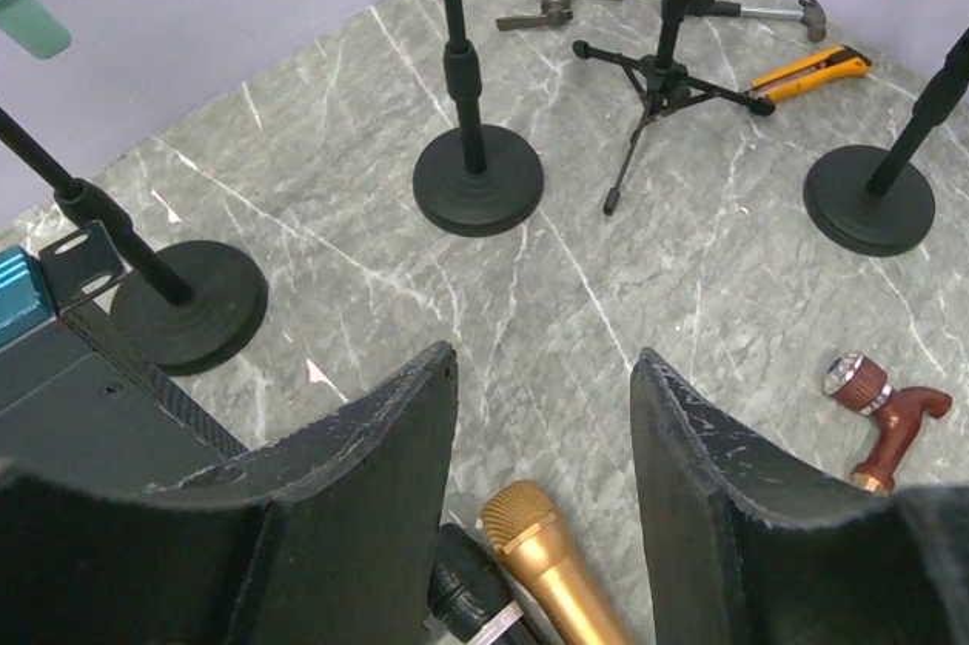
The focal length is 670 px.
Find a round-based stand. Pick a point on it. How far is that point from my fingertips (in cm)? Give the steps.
Where the fingertips would meet: at (544, 358), depth: about 14.9 cm
Round-based stand: at (878, 225), depth: about 54.8 cm
Forward = object depth - fingertip depth = 54.8 - 14.9 = 39.9 cm
Right of the fingertips: about 26.0 cm
Down from the fingertips: about -6.2 cm
Distance = sqrt(forward^2 + right^2 + down^2) = sqrt(39.9^2 + 26.0^2 + (-6.2)^2) = 48.0 cm
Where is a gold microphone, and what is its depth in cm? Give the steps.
Pixel: (530, 536)
Opposite edges: (528, 589), (580, 558)
Size in pixels = sqrt((580 - 528)^2 + (589 - 558)^2) = 61 px
Actual size: about 3.5 cm
Depth = focal length * actual size / size in pixels = 670 * 3.5 / 61 = 38.4 cm
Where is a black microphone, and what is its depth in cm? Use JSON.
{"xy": [470, 594], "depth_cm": 37.9}
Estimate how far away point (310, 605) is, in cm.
6.5
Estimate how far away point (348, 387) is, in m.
0.479
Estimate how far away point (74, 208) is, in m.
0.374
